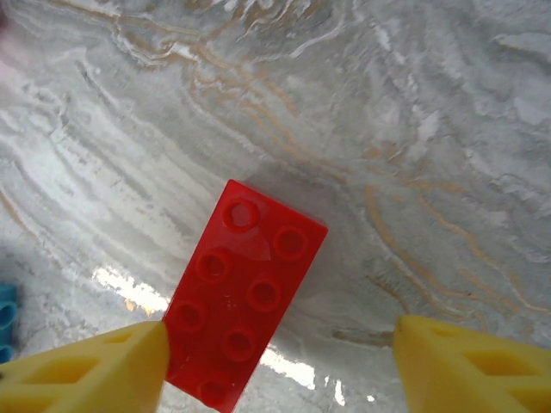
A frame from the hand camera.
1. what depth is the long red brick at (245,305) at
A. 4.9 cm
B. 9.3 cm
B
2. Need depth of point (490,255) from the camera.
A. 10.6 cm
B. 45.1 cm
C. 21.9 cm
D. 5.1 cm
A
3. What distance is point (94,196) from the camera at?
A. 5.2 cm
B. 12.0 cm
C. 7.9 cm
B
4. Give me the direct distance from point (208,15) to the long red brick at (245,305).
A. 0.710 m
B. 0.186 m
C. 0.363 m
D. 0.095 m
D
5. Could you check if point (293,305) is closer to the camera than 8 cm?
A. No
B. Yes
A
